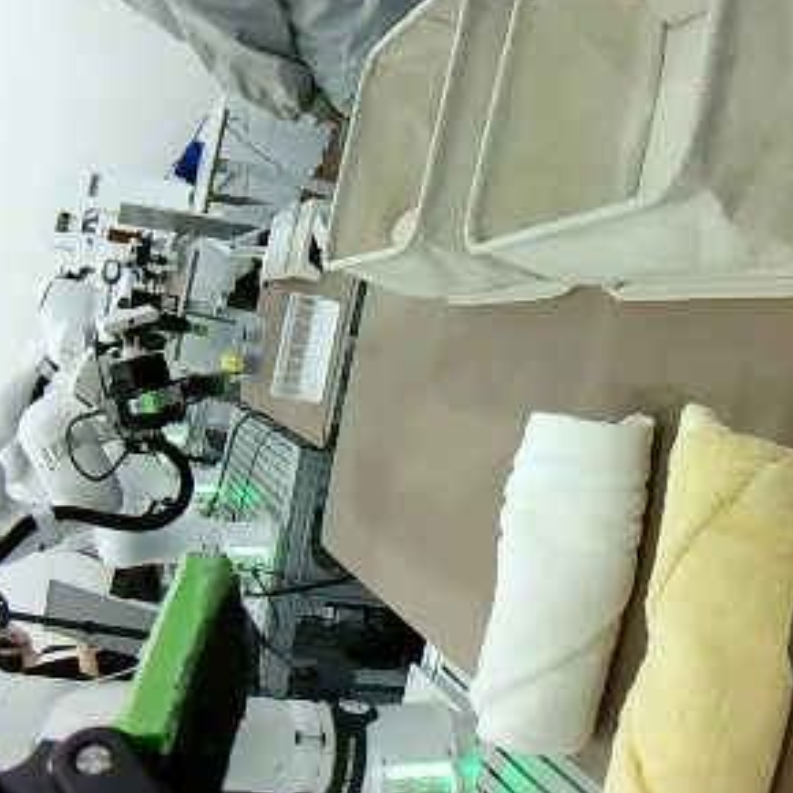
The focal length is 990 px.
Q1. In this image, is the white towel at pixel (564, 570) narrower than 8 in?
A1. Yep

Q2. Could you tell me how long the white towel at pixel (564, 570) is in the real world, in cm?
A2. 20.6 cm

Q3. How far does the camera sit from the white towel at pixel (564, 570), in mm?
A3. 567 mm

